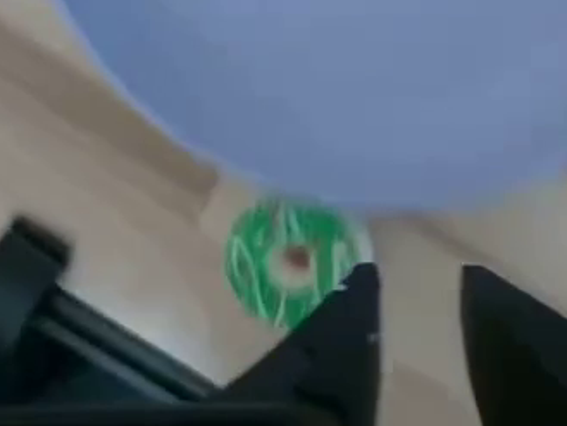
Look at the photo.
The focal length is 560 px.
Advance the TCP 90mm along its approach direction: would it remain short of the green donut at [292, 259]?
Options: No | Yes
No
Estimate the left/right move needed to align the gripper with the green donut at [292, 259].
Options: right: 34mm | left: 34mm
left: 34mm
